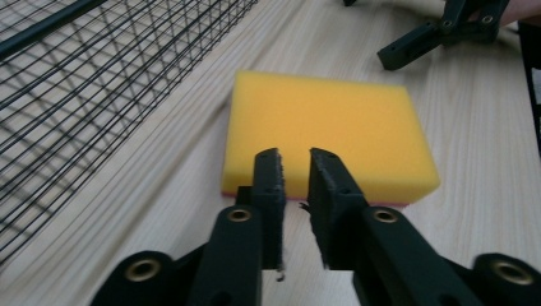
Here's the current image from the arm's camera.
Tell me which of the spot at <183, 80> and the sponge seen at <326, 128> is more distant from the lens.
spot at <183, 80>
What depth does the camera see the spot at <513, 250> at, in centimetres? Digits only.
16.0
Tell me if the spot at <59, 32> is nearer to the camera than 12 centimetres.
no
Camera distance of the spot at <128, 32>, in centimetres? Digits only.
21.5
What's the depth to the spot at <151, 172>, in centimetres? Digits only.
15.5
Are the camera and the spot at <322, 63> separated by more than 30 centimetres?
no
